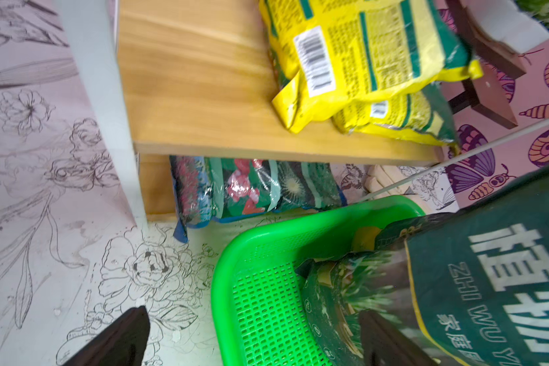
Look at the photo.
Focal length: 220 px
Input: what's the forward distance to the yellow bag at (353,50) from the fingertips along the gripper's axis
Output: Roughly 10.7 cm
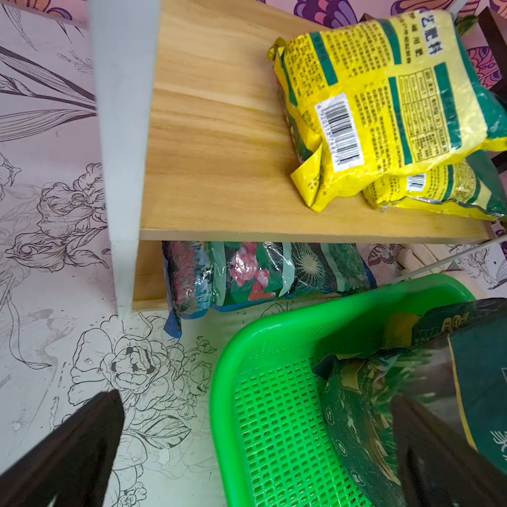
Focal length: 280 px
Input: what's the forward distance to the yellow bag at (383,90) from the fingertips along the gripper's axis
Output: Roughly 11.4 cm
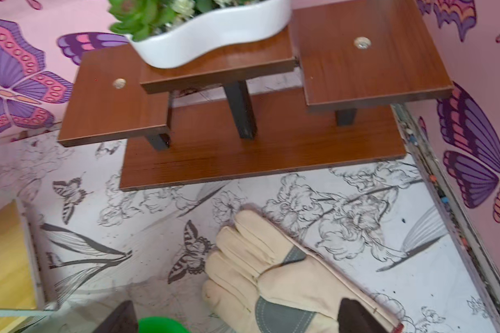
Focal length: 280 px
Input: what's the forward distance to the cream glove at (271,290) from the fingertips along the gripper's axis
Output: Roughly 19.0 cm
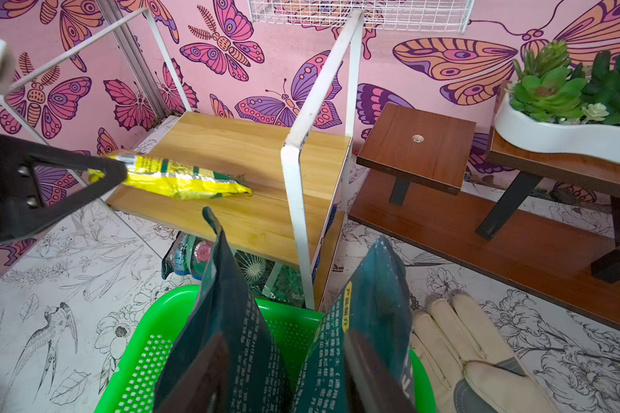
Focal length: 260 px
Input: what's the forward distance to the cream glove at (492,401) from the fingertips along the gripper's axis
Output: Roughly 13.4 cm
